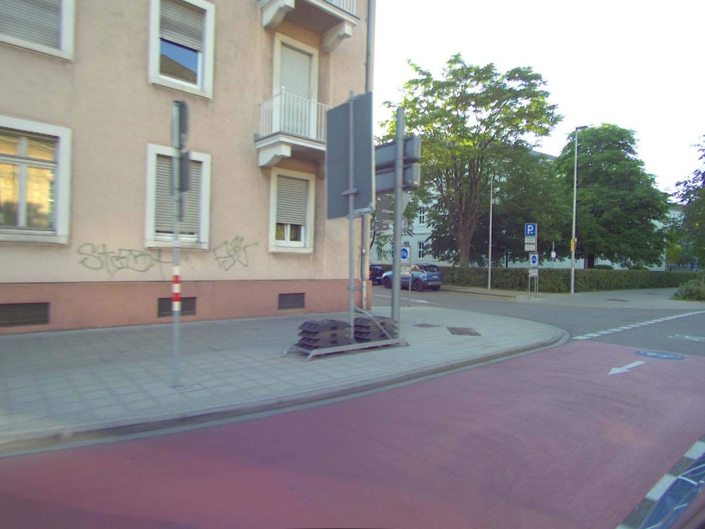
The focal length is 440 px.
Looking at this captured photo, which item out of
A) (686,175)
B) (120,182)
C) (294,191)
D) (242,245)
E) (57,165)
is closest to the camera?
(57,165)

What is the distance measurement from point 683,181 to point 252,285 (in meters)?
30.4

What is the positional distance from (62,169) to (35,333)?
296 cm

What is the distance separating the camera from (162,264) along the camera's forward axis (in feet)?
31.0

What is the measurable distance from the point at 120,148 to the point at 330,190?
14.8 ft

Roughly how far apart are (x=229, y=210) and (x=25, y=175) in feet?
13.2

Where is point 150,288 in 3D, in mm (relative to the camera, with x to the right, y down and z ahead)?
(-4326, 495, 9232)

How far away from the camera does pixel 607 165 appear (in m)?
36.1

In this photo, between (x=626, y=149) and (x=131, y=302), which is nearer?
(x=131, y=302)

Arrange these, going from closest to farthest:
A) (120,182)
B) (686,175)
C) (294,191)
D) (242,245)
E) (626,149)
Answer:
(120,182), (242,245), (294,191), (686,175), (626,149)

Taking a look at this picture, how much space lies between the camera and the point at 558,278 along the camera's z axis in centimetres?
2338

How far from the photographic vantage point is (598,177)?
37736mm

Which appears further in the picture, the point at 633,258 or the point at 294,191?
the point at 633,258

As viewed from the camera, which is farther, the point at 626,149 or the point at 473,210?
the point at 626,149

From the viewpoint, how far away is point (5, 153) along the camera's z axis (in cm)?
768

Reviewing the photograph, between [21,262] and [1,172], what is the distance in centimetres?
611

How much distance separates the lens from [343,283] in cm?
1279

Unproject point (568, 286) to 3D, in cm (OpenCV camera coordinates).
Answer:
(1154, 112, 2377)

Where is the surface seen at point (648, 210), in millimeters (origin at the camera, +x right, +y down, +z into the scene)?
(22421, -3971, 33792)

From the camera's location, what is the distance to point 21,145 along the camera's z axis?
784cm

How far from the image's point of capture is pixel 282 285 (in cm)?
1140

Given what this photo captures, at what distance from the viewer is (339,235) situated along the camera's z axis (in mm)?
12736

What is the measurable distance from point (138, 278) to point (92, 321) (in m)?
1.18
